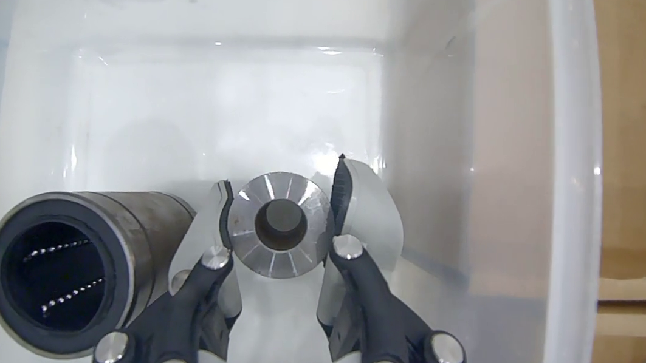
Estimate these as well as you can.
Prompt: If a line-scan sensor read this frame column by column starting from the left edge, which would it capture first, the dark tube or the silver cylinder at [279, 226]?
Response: the dark tube

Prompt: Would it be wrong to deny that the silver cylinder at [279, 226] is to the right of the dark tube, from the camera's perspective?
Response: yes

